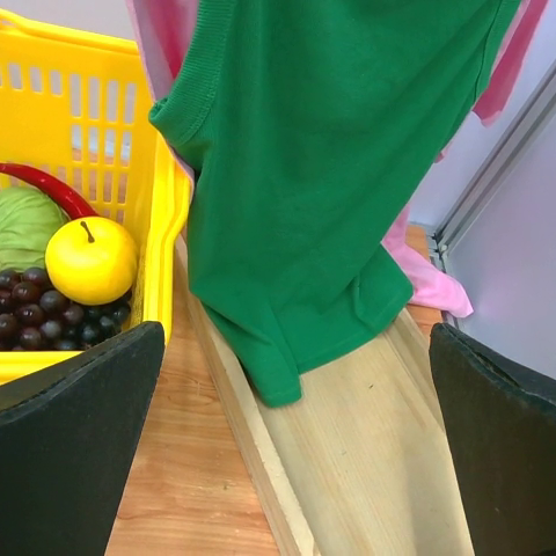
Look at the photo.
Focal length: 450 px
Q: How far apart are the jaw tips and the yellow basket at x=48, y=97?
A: 38.6 cm.
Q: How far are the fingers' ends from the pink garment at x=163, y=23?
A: 22.2 cm.
